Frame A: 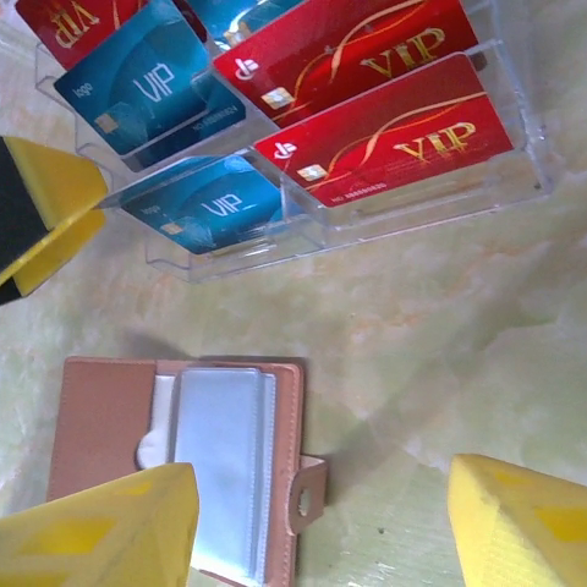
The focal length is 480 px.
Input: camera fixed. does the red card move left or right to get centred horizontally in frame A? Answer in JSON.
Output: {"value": "left"}
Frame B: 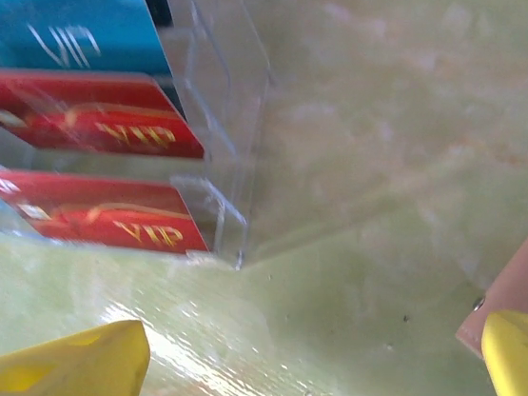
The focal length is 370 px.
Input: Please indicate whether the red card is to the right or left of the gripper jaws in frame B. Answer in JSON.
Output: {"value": "left"}
